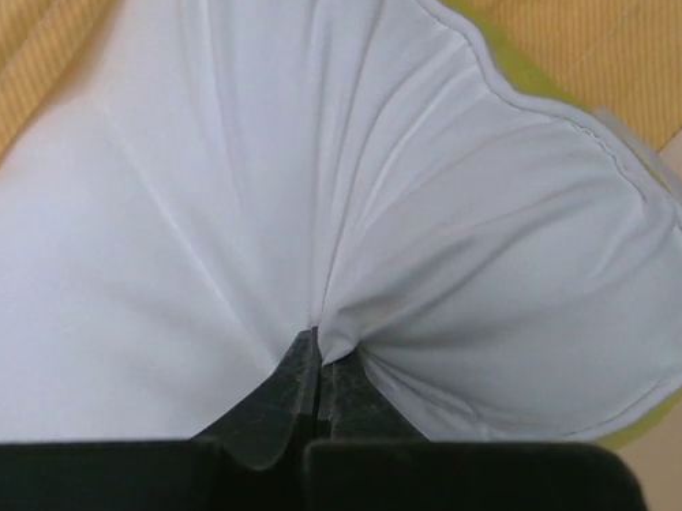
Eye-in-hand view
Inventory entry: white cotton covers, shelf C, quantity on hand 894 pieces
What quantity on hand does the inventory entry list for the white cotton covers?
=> 894 pieces
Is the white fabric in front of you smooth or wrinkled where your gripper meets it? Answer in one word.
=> Wrinkled
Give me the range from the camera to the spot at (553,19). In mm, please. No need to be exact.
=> 199 mm
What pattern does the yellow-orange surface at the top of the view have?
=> It has thin, narrow stripes running across it.
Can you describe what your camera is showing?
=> Your dark gripper is pinching a piece of white fabric with a yellow-green edge, gathering it into creases, with a yellow-orange surface behind it.
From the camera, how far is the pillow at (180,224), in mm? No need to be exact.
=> 219 mm
